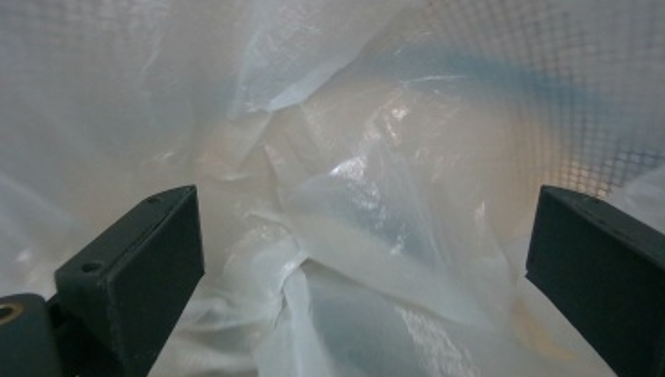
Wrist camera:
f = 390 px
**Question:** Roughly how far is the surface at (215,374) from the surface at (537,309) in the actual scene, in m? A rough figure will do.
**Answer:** Straight line: 0.24 meters.

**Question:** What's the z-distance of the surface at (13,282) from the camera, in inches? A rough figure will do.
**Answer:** Approximately 12 inches.

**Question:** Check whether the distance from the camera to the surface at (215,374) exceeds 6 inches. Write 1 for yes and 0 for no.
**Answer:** 1

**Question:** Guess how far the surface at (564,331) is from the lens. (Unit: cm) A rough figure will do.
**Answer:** 29 centimeters from the camera.

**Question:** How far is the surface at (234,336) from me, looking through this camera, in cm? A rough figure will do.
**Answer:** Somewhere near 29 centimeters.

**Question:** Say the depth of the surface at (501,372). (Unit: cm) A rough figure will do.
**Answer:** That's 29 centimeters.

